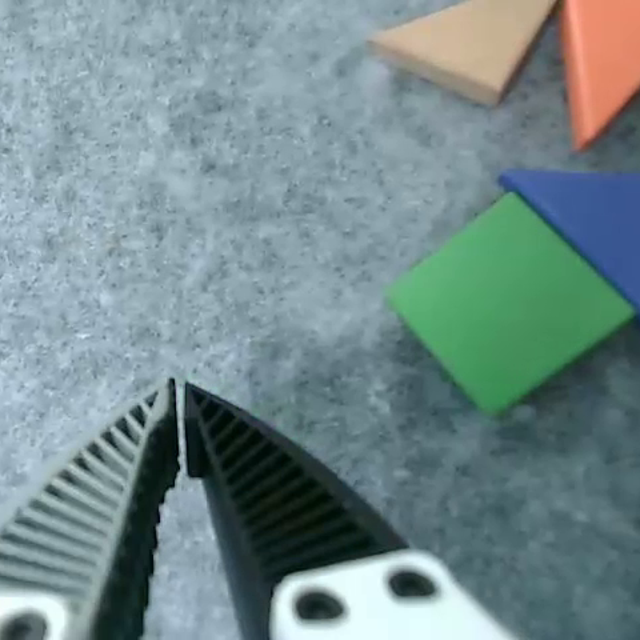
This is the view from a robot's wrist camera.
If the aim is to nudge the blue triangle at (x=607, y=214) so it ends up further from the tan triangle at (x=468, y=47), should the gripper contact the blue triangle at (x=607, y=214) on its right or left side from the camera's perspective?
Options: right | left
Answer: left
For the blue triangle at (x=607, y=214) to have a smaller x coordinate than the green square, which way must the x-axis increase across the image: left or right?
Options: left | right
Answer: left
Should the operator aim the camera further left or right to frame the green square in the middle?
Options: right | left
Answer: right
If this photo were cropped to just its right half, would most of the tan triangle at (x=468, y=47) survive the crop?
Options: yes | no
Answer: yes
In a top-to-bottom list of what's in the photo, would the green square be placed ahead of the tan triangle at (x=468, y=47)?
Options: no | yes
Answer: no
